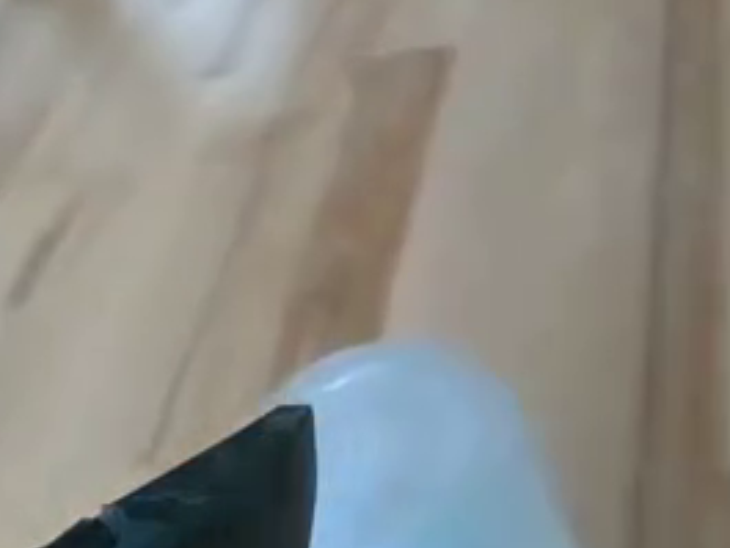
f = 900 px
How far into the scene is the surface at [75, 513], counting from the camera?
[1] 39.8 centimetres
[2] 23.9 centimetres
[2] 23.9 centimetres
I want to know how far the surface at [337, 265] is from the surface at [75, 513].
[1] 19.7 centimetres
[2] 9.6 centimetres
[2] 9.6 centimetres
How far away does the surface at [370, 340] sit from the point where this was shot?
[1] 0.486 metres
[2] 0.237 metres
[2] 0.237 metres
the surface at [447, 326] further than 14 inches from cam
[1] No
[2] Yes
[1] No
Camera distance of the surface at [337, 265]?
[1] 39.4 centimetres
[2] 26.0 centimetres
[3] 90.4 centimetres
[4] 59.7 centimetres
[2] 26.0 centimetres
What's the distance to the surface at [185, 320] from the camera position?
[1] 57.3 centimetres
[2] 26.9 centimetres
[2] 26.9 centimetres
